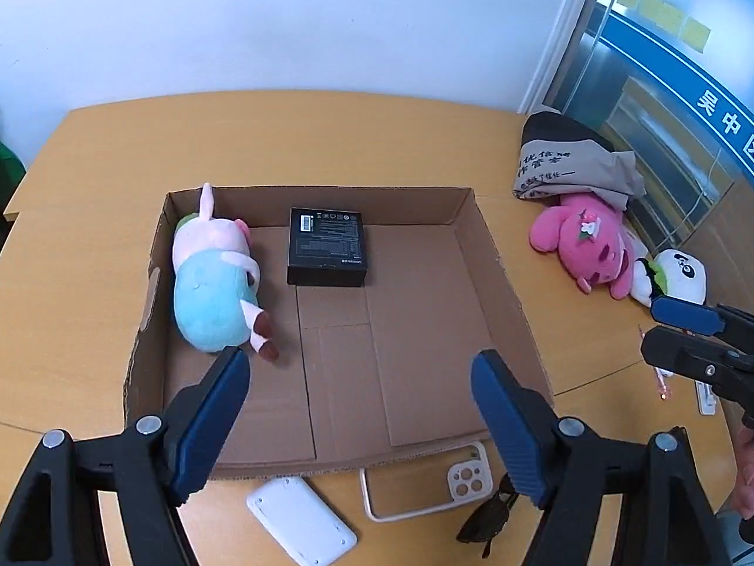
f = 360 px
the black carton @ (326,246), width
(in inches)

3.8 inches.

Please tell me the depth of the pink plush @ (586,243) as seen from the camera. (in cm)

50.0 centimeters.

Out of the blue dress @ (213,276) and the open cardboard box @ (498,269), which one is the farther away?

The open cardboard box.

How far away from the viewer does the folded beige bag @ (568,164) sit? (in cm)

59.4 centimeters.

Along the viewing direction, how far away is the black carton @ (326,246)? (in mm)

452 millimeters.

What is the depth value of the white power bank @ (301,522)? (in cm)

27.1 centimeters.

